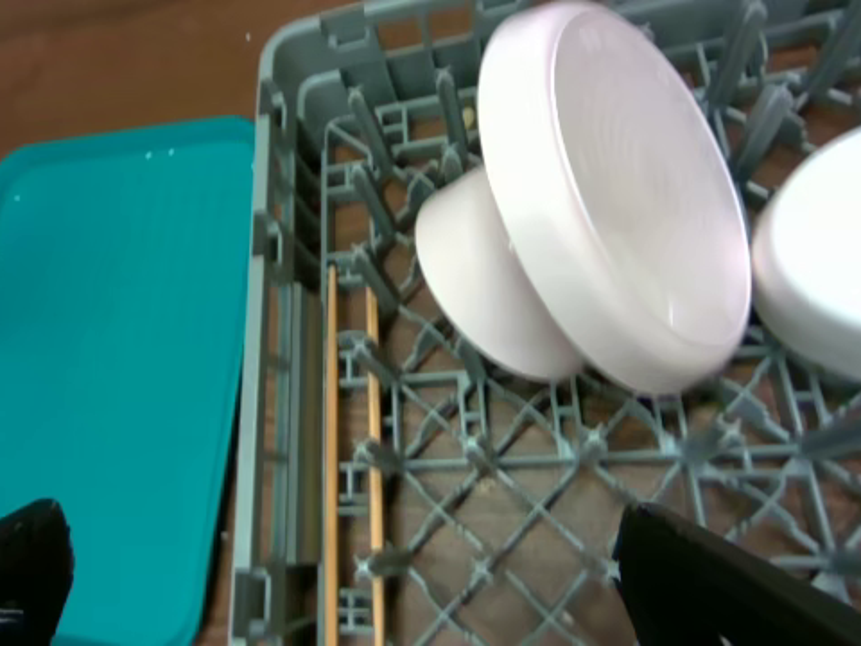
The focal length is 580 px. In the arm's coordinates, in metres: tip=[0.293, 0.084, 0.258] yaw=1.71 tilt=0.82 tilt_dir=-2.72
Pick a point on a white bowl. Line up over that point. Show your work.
White bowl: pixel (838, 257)
Where the gripper would land: (478, 533)
Offset right in the picture ≈ 0.161 m
Offset up in the picture ≈ 0.108 m
Picture right, in the arm's axes = (cos(yaw), sin(yaw)) = (cos(1.71), sin(1.71)) = (-0.139, 0.990)
Picture up, in the arm's axes = (-sin(yaw), cos(yaw)) = (-0.990, -0.139)
Move = offset right · picture right + offset up · picture up = 0.161 · (-0.139, 0.990) + 0.108 · (-0.990, -0.139) = (-0.129, 0.144) m
Goal = tip + move = (0.293, 0.084) + (-0.129, 0.144) = (0.164, 0.228) m
Length of the move = √((-0.129)² + 0.144²) = 0.193 m
Lined up before moving (within 0.02 m)? 0.193 ≥ 0.02, so no
